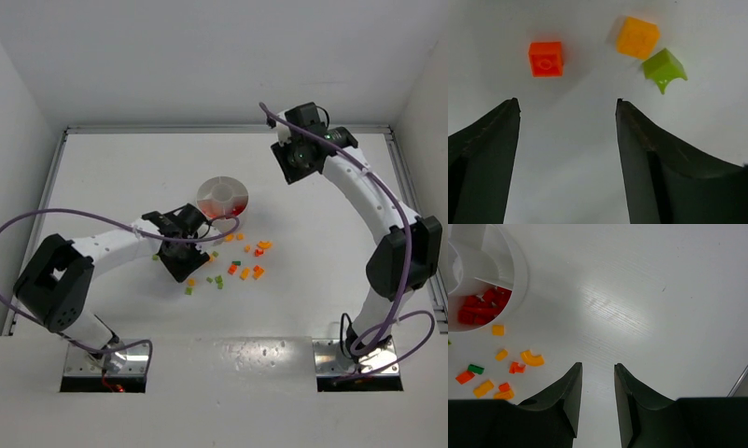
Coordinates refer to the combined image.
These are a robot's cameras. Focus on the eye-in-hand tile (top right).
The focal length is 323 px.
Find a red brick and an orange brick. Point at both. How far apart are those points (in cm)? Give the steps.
Red brick: pixel (546, 58), depth ~ 16.2 cm
Orange brick: pixel (637, 37), depth ~ 15.3 cm
Difference across the image ~ 4.5 cm
Depth difference = 16.2 - 15.3 = 0.9 cm
Total distance = sqrt(difference across the image**2 + depth difference**2) = sqrt(4.5**2 + 0.9**2) = 4.6 cm
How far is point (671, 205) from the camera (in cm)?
6.1
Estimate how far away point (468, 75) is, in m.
0.180
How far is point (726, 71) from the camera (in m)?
0.174
